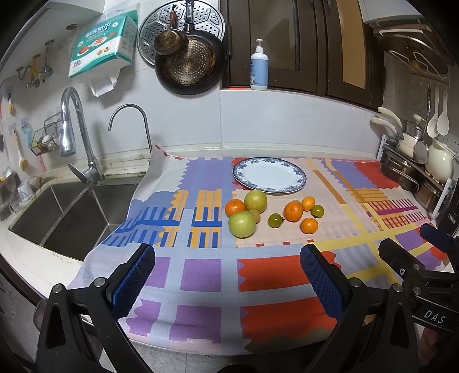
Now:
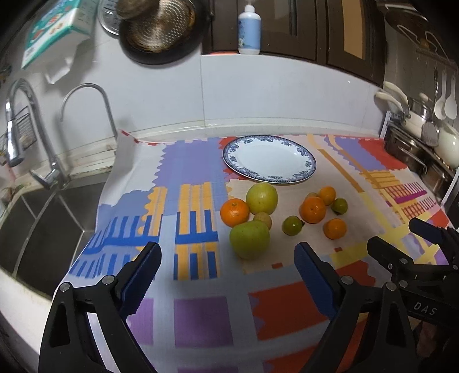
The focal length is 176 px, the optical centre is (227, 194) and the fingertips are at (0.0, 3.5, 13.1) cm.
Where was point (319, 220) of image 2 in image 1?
[297, 219]
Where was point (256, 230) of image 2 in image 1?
[247, 219]
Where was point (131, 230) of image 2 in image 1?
[159, 216]
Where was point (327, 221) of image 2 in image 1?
[302, 220]
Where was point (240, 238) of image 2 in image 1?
[235, 221]
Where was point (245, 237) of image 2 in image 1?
[238, 220]
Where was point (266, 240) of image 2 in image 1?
[253, 227]
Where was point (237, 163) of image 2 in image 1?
[242, 177]
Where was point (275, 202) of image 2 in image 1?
[265, 204]
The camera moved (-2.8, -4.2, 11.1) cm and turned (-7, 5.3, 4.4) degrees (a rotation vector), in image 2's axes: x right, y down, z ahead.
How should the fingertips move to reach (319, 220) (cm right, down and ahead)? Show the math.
Same point in image 1: (297, 219)
Lens distortion: too large to triangulate
Depth by eye ≈ 24.0 cm
Right of the camera ≈ 14.0 cm
Down from the camera ≈ 3.9 cm
Offset = (right, down, depth) - fingertips = (14.0, 3.9, 24.0) - (0.0, 3.5, 13.1) = (14.0, 0.4, 10.9) cm
Between the fingers? no
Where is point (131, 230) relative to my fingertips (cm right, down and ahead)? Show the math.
Same point in image 1: (159, 216)
Lens distortion: too large to triangulate
Depth by eye ≈ 25.1 cm
Right of the camera ≈ -15.5 cm
Down from the camera ≈ 5.8 cm
Offset = (right, down, depth) - fingertips = (-15.5, 5.8, 25.1) - (0.0, 3.5, 13.1) = (-15.5, 2.3, 12.0) cm
Between the fingers? no
